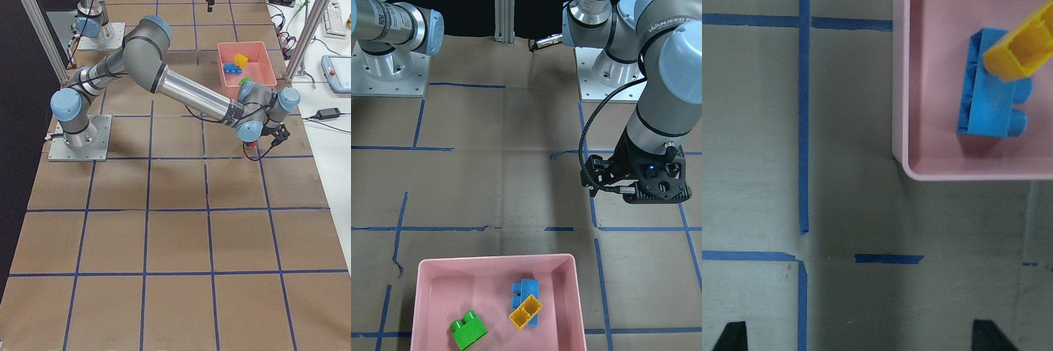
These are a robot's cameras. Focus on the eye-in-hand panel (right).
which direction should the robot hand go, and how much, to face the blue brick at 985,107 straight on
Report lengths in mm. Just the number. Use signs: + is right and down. [127, -114]
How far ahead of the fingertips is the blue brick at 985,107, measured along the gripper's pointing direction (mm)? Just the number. 195
